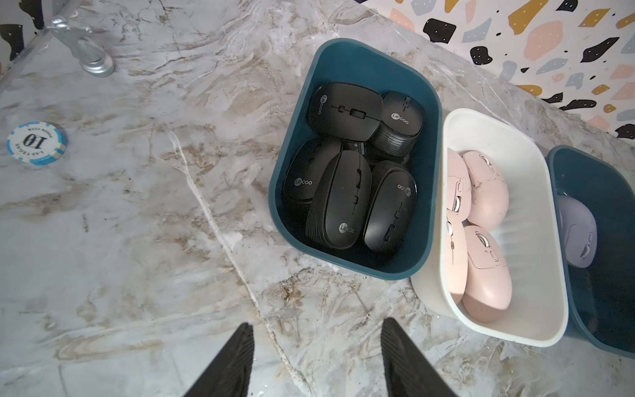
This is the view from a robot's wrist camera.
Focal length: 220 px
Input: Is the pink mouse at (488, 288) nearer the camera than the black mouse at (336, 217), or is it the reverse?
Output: black mouse
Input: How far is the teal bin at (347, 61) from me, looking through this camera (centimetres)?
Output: 27.6
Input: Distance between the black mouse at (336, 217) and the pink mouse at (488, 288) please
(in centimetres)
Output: 20.9
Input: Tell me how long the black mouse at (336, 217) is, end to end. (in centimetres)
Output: 8.8
